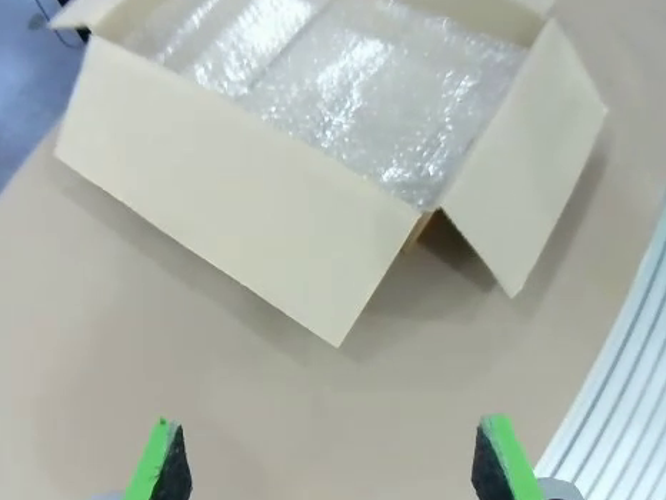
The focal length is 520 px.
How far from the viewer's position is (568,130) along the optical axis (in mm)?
445

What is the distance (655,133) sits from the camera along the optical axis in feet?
1.710

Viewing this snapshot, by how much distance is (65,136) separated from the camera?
1.512ft

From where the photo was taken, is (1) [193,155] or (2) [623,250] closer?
(1) [193,155]

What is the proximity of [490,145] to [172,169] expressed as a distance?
26.4 centimetres

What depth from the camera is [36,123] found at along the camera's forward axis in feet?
5.028

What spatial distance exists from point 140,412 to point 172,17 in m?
0.403

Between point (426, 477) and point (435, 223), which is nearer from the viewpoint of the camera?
point (426, 477)

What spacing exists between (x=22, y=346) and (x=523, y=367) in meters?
0.481

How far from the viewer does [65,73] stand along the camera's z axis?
1595 mm

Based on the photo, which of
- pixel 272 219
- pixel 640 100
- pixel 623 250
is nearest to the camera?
pixel 272 219

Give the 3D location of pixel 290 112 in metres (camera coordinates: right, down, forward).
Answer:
(-0.040, -0.135, 0.492)

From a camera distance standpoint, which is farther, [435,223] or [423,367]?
[435,223]

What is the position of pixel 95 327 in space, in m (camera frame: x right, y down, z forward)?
(-0.222, 0.071, 0.446)

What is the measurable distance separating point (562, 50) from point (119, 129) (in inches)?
16.41

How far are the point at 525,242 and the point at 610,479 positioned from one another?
36.6cm

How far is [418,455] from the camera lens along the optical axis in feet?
1.382

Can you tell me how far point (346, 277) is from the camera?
1.313ft

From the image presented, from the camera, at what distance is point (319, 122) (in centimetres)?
48.9

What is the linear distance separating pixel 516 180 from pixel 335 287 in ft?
0.571

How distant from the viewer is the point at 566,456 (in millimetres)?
551

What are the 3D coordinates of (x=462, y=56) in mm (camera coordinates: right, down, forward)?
(137, -206, 513)

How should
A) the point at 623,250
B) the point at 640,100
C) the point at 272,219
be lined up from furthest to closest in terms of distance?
the point at 640,100 → the point at 623,250 → the point at 272,219
